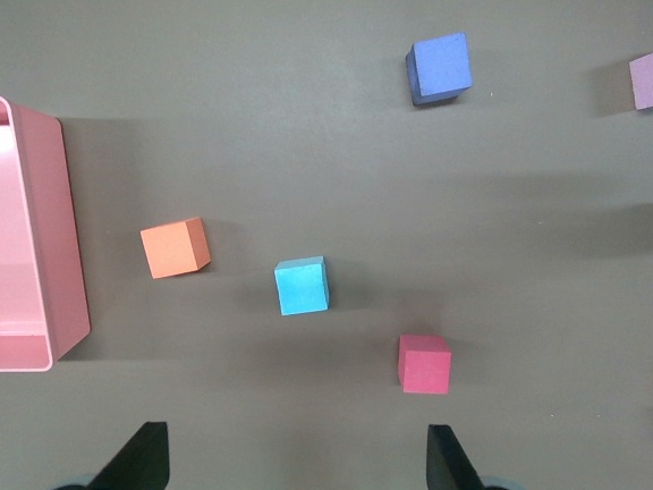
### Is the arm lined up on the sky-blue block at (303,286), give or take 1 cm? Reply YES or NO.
NO.

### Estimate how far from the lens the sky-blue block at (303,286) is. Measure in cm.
About 54.2 cm.

